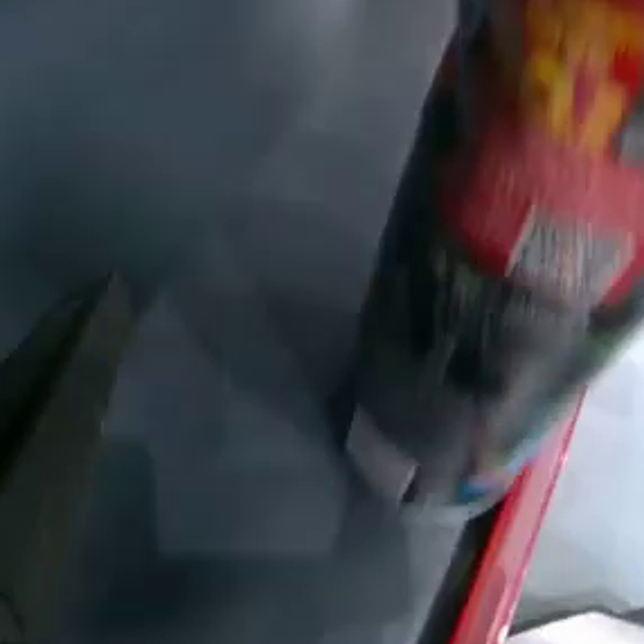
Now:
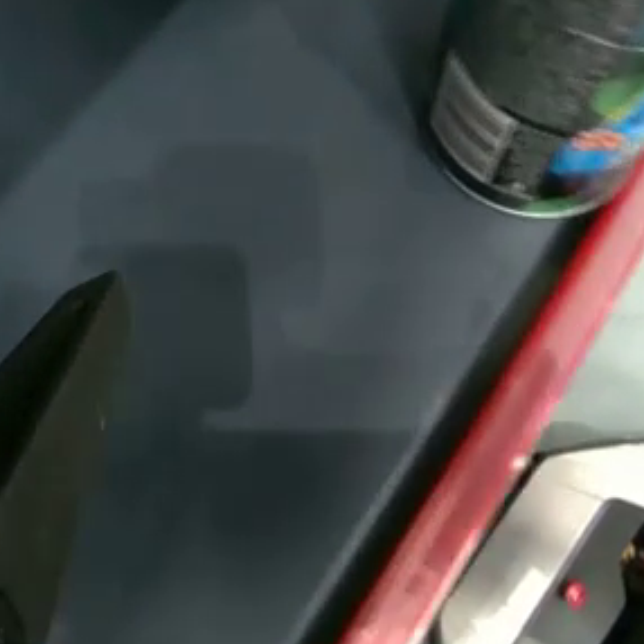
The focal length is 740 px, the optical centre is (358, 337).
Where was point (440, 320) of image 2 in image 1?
[375, 634]
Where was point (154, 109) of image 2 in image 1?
[96, 457]
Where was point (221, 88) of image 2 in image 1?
[157, 430]
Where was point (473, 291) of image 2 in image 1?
[402, 600]
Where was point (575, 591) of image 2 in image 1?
out of view
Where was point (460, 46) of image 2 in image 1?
[363, 412]
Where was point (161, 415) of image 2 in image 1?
out of view
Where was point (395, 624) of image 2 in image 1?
out of view
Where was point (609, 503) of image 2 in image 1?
out of view
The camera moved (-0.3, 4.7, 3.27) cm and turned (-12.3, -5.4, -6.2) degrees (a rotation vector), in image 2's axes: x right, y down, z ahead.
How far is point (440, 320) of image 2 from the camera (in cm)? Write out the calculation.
Match in image 1: (375, 634)
Lens distortion: small
Corrected for the turn = (375, 634) rotated by (12.3, 5.4, 6.2) degrees = (420, 467)
Disparity in y = 467 - 320 = 147 px
Pixels from centre = 467 - 337 = 130 px
Depth = (focal length * move down - pixels from centre * move ahead) / disparity = (740 * 4.7 - 130 * 3.27) / 147 = (3478 - 425.1) / 147 = 3052.9 / 147 = 20.8 cm
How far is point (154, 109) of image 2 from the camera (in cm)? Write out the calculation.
Match in image 1: (96, 457)
Lens distortion: small
Corrected for the turn = (96, 457) rotated by (12.3, 5.4, 6.2) degrees = (171, 272)
Disparity in y = 272 - 109 = 163 px
Pixels from centre = 272 - 337 = -65 px
Depth = (focal length * move down - pixels from centre * move ahead) / disparity = (740 * 4.7 - (-65) * 3.27) / 163 = (3478 - (-212.55)) / 163 = 3690.55 / 163 = 22.6 cm
